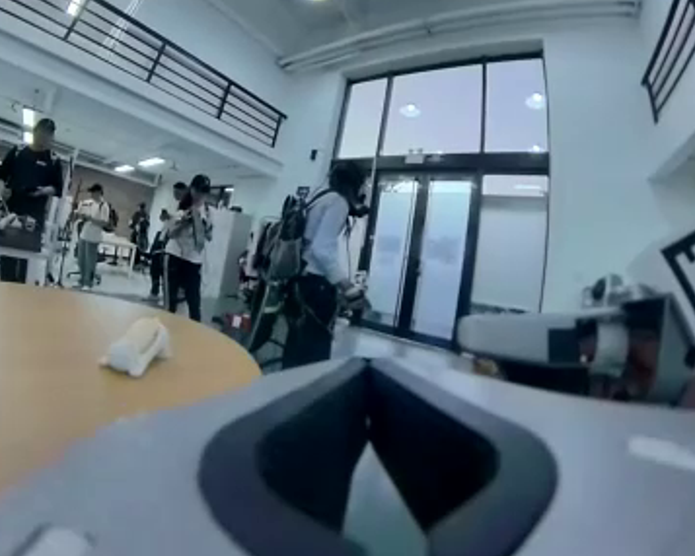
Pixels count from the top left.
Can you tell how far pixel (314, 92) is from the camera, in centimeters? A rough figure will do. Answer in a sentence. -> Pixel (314, 92) appears at a camera distance of 411 centimeters.
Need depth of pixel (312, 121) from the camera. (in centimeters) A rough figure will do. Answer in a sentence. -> Pixel (312, 121) has a depth from the camera of 411 centimeters.
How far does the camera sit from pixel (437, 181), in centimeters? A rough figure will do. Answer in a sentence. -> Relative to the camera, pixel (437, 181) sits at a depth of 349 centimeters.
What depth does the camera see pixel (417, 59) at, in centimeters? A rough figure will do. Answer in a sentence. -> Pixel (417, 59) has a depth from the camera of 333 centimeters.
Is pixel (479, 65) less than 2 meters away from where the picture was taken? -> No
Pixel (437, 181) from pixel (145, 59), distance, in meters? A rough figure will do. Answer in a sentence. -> The direct distance between pixel (437, 181) and pixel (145, 59) works out to 4.02 meters.
